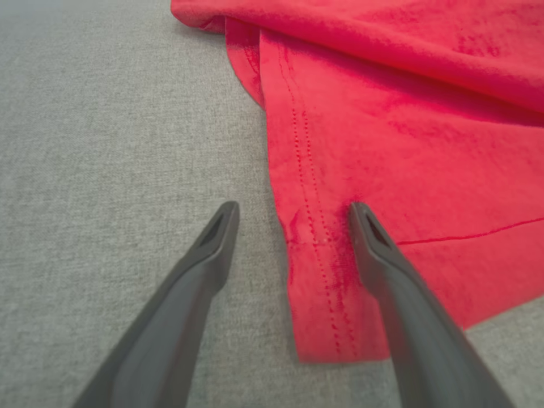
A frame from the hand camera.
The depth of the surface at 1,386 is 86 mm.
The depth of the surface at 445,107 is 149 mm.
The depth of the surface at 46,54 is 191 mm.
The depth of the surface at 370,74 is 162 mm.
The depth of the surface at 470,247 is 107 mm.
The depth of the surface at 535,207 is 116 mm.
